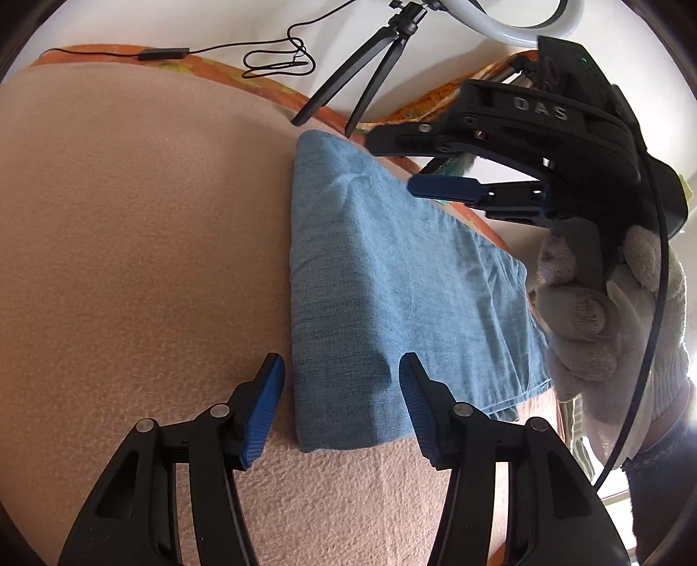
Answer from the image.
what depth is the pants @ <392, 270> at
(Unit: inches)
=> Looks like 7.1 in.
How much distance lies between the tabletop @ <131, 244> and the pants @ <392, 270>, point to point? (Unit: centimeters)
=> Best guess: 15.9 cm.
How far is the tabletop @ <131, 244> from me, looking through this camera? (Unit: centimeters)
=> Around 10.0 cm.
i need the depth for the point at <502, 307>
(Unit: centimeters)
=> Close to 30.5 cm.
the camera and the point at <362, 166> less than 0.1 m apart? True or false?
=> False.
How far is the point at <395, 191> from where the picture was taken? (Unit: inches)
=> Its depth is about 9.7 in.
